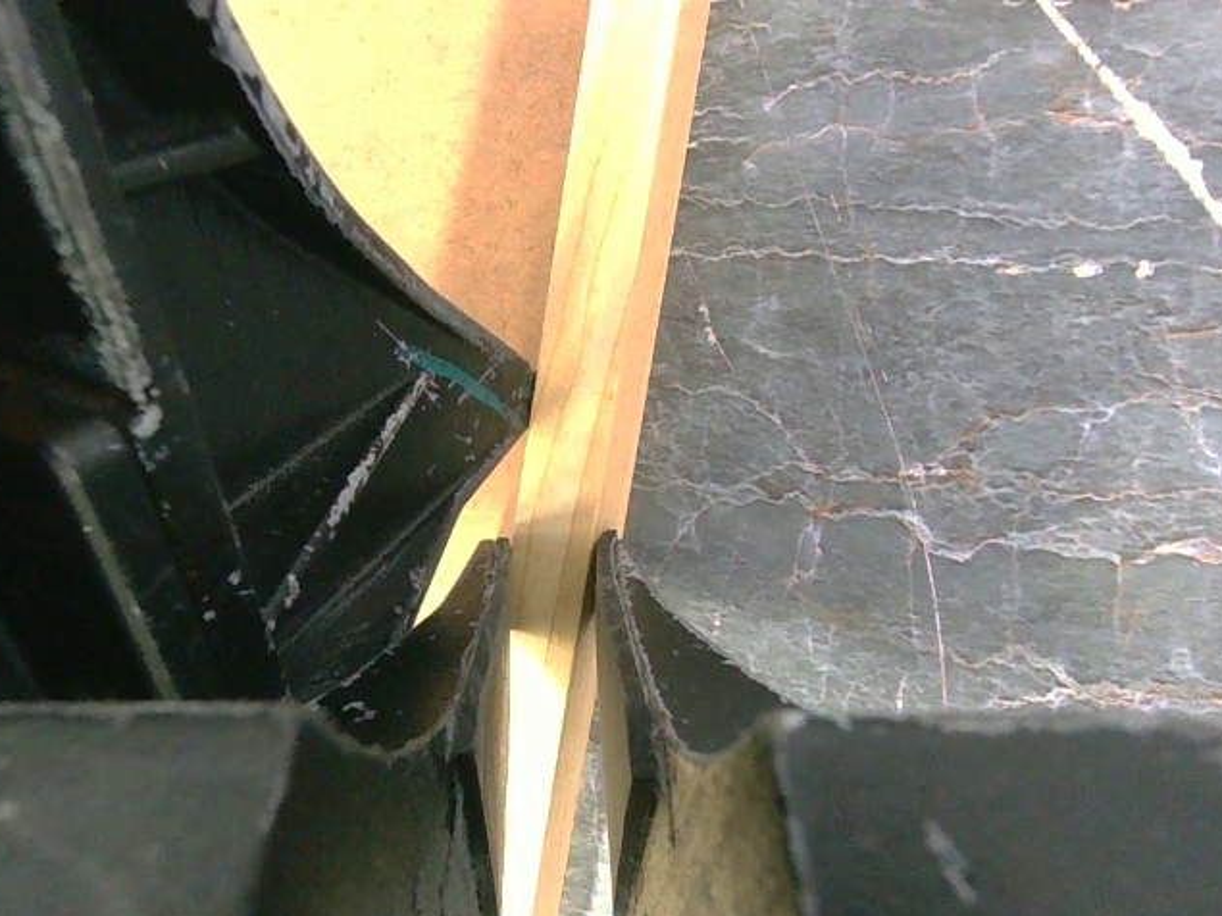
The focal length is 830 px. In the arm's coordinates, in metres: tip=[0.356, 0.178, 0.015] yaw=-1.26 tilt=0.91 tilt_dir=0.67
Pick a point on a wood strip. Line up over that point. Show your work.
Wood strip: at (641, 52)
Going straight down, the gripper lands at: (558, 558)
Gap right in the image ≈ 0.018 m
Gap up in the image ≈ 0.083 m
Image right, in the arm's axes = (cos(yaw), sin(yaw)) = (cos(-1.26), sin(-1.26)) = (0.306, -0.952)
Image up, in the arm's axes = (-sin(yaw), cos(yaw)) = (0.952, 0.306)
Move = gap right × image right + gap up × image up = 0.018 × (0.306, -0.952) + 0.083 × (0.952, 0.306) = (0.085, 0.008) m
Goal = tip + move = (0.356, 0.178) + (0.085, 0.008) = (0.441, 0.186) m
Length of the move = √(0.085² + 0.008²) = 0.085 m
Lined up to begin with (within 0.02 m)? 0.085 ≥ 0.02, so no
